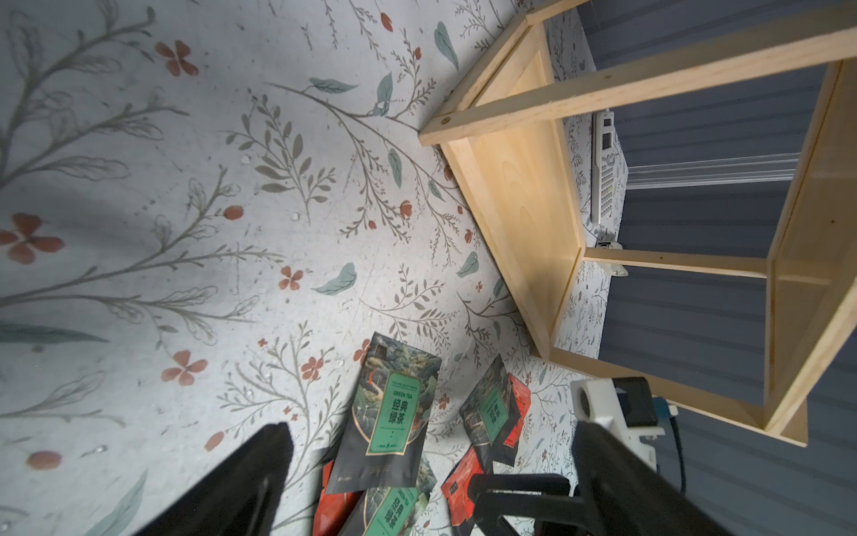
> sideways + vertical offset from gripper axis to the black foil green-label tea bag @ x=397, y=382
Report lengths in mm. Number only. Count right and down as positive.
-22, 78
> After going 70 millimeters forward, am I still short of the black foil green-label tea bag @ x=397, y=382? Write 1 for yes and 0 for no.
1
